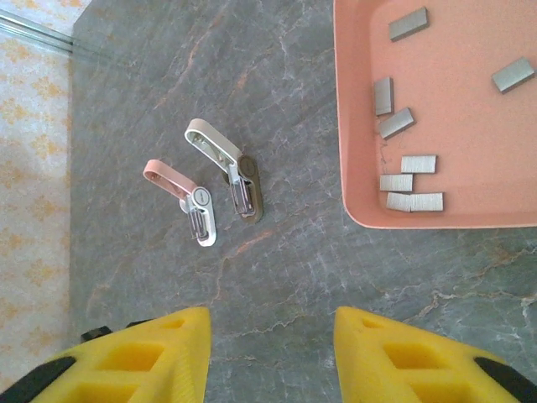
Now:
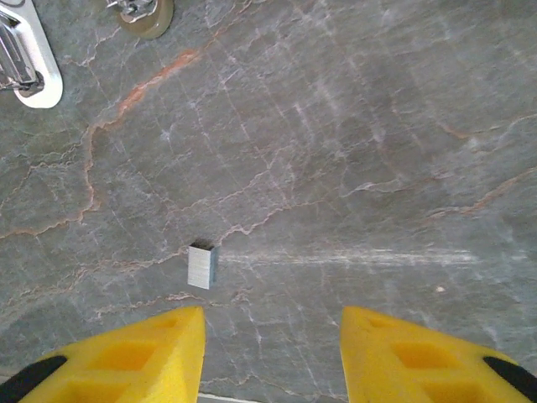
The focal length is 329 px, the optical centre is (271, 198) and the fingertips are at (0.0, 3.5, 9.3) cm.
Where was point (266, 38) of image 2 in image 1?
[297, 230]
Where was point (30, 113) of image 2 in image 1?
[201, 247]
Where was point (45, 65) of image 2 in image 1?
[210, 229]
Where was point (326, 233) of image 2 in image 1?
[320, 334]
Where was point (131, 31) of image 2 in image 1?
[244, 220]
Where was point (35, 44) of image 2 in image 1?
[209, 219]
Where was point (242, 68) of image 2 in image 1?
[287, 242]
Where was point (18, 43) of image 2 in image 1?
[202, 218]
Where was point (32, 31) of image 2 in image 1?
[208, 214]
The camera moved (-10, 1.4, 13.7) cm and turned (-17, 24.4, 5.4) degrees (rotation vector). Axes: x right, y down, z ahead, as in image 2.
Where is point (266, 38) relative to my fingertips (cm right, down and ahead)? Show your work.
Match in image 1: (297, 230)
Lens distortion: small
Corrected for the turn = (297, 230) rotated by (17, -24.4, -5.4) degrees = (149, 133)
Parallax in x = 149 - 266 = -117 px
Pixels from centre = 149 - 271 = -122 px
Depth = (focal length · move right - pixels from centre · move ahead) / parallax = (329 · (-10) - (-122) · 13.7) / (-117) = (-3290 - (-1671.4)) / (-117) = -1618.6 / (-117) = 13.8 cm
Right of the camera = (x - centre x) · depth / focal length = (266 - 271) · 13.8 / 329 = -0.2 cm
Down from the camera = (y - centre y) · depth / focal length = (38 - 198) · 13.8 / 329 = -6.7 cm
From the fingertips = (right, down, depth) - fingertips = (-0.2, -6.7, 13.8) - (0.0, 3.5, 9.3) = (-0.2, -10.2, 4.5) cm
Would the fingertips close on that exact spot? no
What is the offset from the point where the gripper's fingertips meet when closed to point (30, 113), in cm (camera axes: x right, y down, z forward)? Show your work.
Match in image 1: (201, 247)
Lens distortion: small
Corrected for the turn = (201, 247) rotated by (17, -24.4, -5.4) degrees = (30, 163)
Parallax in y = 163 - 113 = 50 px
Pixels from centre = 163 - 198 = -35 px
Depth = (focal length · move down - pixels from centre · move ahead) / parallax = (329 · 1.4 - (-35) · 13.7) / 50 = (460.6 - (-479.5)) / 50 = 940.1 / 50 = 18.8 cm
Right of the camera ≈ -14.0 cm
Down from the camera ≈ -4.9 cm
From the fingertips = (right, down, depth) - fingertips = (-14.0, -4.9, 18.8) - (0.0, 3.5, 9.3) = (-14.0, -8.4, 9.5) cm
Would the fingertips close on that exact spot? no
